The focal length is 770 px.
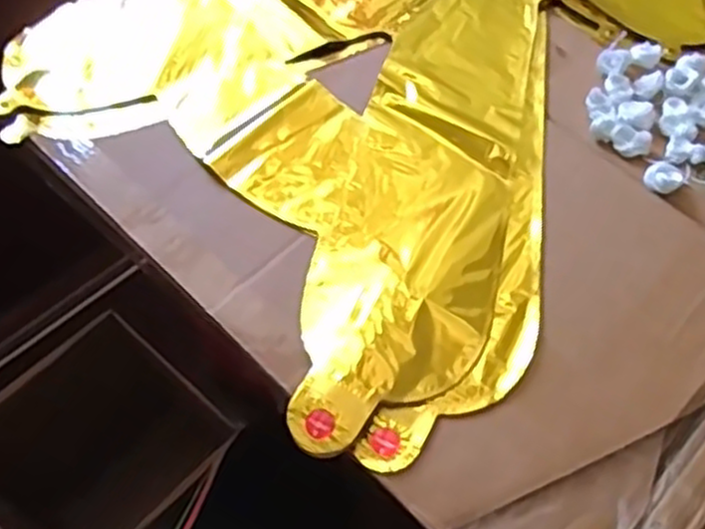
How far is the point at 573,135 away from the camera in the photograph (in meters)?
0.50

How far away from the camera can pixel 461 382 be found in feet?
1.35

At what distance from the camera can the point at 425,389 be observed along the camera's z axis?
1.341 ft

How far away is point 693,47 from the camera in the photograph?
0.54 metres

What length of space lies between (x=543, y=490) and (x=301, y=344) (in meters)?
0.15

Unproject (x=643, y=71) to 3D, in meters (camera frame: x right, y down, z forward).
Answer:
(0.200, -0.132, 0.519)

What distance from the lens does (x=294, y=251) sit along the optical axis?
462 mm

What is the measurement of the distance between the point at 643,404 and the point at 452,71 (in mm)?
259

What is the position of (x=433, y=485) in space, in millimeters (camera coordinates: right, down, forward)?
(42, 113, 390)

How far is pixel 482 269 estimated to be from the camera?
17.51 inches

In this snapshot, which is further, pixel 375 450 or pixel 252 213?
pixel 252 213

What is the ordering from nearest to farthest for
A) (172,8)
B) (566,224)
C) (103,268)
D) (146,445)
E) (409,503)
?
(409,503) < (566,224) < (172,8) < (146,445) < (103,268)

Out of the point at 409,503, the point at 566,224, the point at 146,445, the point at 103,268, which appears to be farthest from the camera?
the point at 103,268

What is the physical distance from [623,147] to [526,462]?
0.22 meters

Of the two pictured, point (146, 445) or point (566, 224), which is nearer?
point (566, 224)

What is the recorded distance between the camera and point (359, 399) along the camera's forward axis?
40.3cm

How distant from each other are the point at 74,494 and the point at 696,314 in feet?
2.81

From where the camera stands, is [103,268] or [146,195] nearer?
[146,195]

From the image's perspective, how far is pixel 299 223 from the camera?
47.2cm

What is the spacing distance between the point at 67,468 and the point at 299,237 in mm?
692

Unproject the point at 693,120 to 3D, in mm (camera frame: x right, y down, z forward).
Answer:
(226, -95, 500)

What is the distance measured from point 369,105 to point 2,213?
2.912 feet

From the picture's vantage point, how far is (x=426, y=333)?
42.4cm
